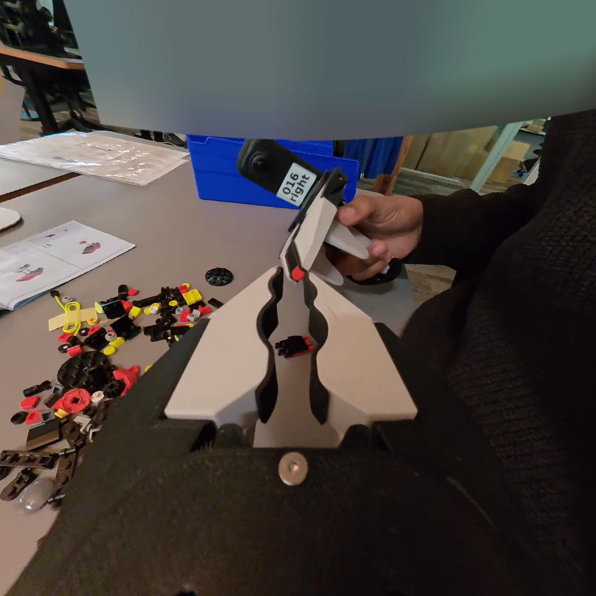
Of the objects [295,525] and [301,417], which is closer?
[295,525]

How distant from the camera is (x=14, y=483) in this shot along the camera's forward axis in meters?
0.143

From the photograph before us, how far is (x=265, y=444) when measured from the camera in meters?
0.182

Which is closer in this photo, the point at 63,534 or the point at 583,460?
the point at 63,534

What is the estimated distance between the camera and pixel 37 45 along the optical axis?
156.9 cm

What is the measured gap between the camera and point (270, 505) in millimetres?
45

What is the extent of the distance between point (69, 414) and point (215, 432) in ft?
0.603

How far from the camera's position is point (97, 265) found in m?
0.286

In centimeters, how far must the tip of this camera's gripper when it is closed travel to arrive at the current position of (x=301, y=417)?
12.0

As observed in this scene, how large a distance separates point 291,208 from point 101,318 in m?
0.360

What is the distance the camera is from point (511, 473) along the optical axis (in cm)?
13.7

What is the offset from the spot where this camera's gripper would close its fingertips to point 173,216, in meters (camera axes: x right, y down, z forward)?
(-0.196, -0.114, 0.240)

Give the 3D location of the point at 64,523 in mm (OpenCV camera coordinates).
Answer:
(-43, 41, 46)

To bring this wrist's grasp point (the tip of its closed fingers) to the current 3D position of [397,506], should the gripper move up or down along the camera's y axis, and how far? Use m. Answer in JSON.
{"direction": "down", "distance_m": 0.052}

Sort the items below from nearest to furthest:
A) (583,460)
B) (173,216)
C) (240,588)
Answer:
(240,588) < (583,460) < (173,216)

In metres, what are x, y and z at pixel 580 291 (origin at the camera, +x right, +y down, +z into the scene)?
(0.159, -0.004, 0.141)

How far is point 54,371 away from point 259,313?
0.206 metres

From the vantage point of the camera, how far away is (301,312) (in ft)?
0.936

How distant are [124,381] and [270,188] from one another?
22.5 cm

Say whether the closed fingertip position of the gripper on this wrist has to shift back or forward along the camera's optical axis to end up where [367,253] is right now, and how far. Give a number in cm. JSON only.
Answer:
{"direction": "forward", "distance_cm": 4.9}

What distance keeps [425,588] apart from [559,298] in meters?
0.184

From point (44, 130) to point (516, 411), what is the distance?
9.496 ft

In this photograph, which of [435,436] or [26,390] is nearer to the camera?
[435,436]

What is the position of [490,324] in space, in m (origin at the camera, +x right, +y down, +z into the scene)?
(0.144, 0.020, 0.187)

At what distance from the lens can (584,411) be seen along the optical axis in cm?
12.2

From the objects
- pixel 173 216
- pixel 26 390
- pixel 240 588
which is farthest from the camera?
pixel 173 216

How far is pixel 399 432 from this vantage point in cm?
6.0
